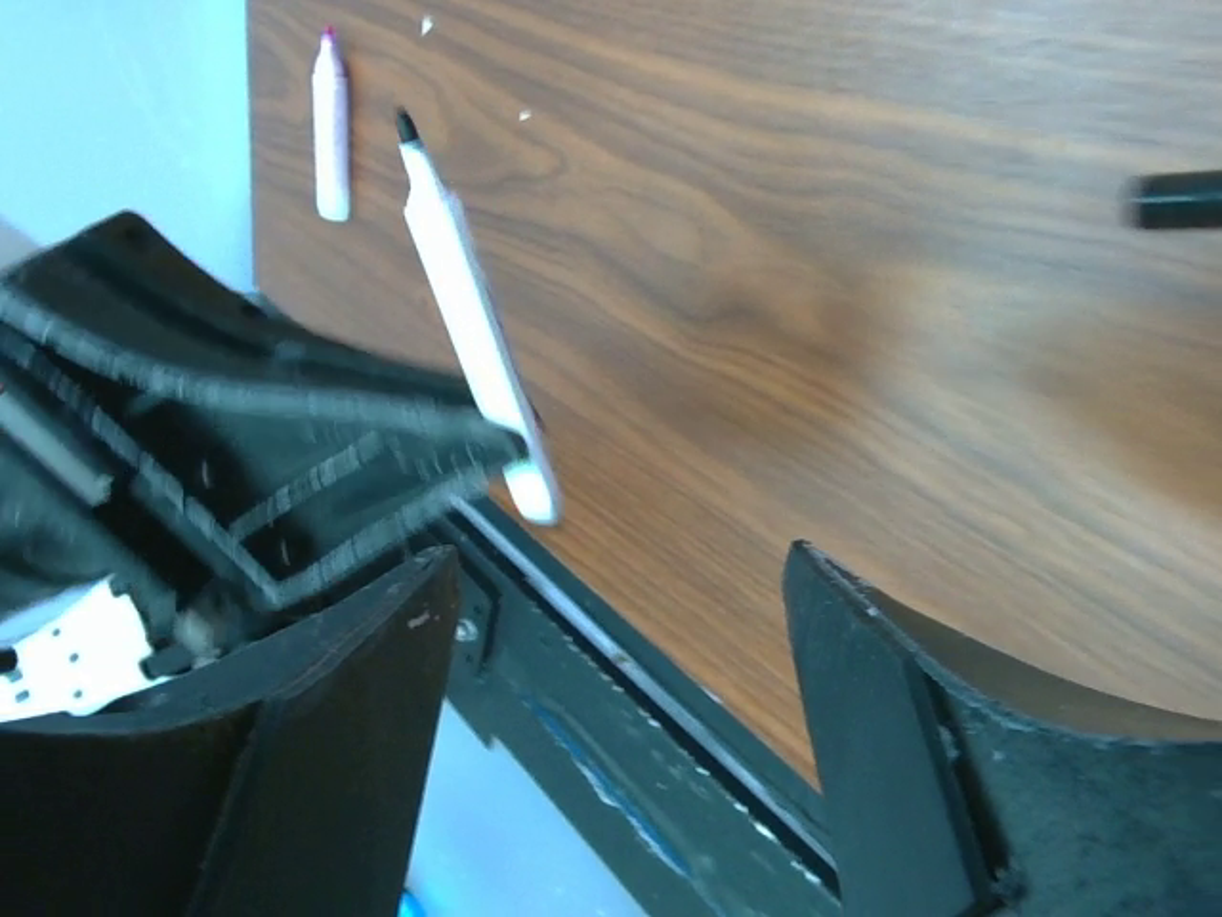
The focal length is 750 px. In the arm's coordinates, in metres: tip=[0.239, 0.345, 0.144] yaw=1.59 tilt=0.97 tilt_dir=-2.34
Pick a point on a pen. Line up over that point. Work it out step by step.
Pen: pixel (434, 218)
Going straight down, the gripper lands at: (914, 457)
Error right in the picture ≈ -0.049 m
Error up in the picture ≈ 0.067 m
Picture right, in the arm's axes = (cos(yaw), sin(yaw)) = (cos(1.59), sin(1.59)) = (-0.019, 1.000)
Picture up, in the arm's axes = (-sin(yaw), cos(yaw)) = (-1.000, -0.019)
Move = error right × picture right + error up × picture up = -0.049 × (-0.019, 1.000) + 0.067 × (-1.000, -0.019) = (-0.066, -0.050) m
Goal = tip + move = (0.239, 0.345) + (-0.066, -0.050) = (0.173, 0.295) m
Distance to move = √((-0.066)² + (-0.050)²) = 0.083 m
Lined up already (within 0.02 m)? 0.083 ≥ 0.02, so no
